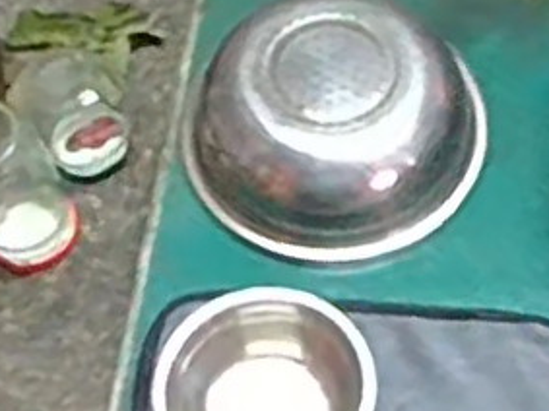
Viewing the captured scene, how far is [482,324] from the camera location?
2.546ft

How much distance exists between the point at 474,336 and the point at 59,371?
284mm

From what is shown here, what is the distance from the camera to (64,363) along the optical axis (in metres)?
0.814

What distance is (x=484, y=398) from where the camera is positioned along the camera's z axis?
741 mm

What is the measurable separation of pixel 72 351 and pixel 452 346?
262 mm

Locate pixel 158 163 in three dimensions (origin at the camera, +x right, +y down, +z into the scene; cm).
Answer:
(-8.5, -3.1, 87.5)

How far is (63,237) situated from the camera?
0.841 meters

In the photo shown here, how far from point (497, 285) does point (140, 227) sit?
25.8 cm

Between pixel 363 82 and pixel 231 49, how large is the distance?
10.2cm

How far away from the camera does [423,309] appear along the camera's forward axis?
79.4 centimetres

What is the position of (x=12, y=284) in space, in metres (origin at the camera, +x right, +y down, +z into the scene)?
(-0.183, 0.055, 0.838)

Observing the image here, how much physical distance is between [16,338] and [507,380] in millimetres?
337

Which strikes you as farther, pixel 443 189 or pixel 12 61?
pixel 12 61

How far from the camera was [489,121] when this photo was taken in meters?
0.858

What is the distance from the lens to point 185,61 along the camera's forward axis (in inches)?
35.99

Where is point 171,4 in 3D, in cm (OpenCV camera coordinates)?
(-8.3, -16.3, 96.9)

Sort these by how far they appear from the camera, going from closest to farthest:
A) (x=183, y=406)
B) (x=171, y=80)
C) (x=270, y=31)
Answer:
(x=183, y=406)
(x=270, y=31)
(x=171, y=80)

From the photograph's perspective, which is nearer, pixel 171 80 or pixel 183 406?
pixel 183 406

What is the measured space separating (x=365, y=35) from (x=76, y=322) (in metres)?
0.283

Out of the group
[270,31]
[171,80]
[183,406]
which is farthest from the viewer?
[171,80]

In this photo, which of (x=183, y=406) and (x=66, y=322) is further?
(x=66, y=322)

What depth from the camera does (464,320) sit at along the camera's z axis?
0.782 m

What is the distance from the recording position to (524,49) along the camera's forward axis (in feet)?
2.924
